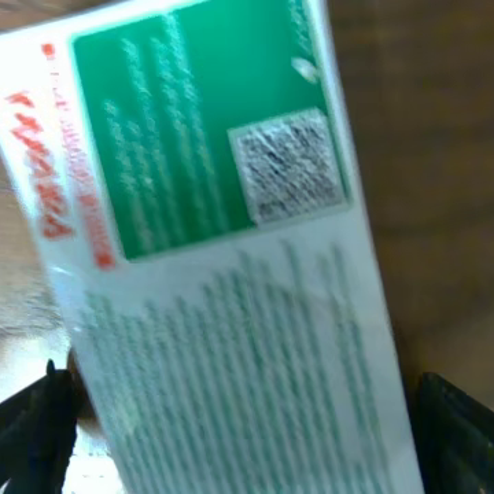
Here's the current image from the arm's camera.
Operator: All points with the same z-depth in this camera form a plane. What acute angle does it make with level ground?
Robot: 10°
